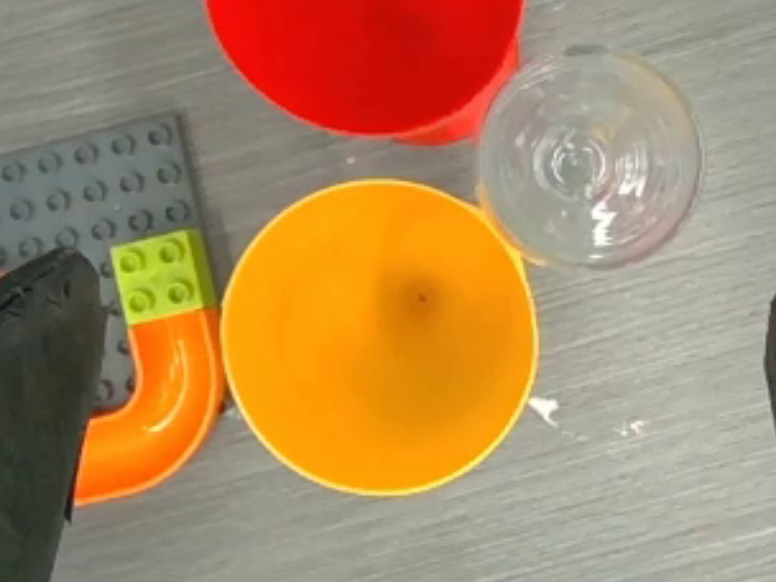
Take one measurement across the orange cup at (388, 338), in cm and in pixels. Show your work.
Physical size: about 8.4 cm
Opposite edges: (223, 338), (537, 338)
Size in pixels = 537 - 223 = 314 px
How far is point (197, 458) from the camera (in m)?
0.457
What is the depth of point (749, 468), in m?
0.443
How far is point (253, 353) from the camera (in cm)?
30.3
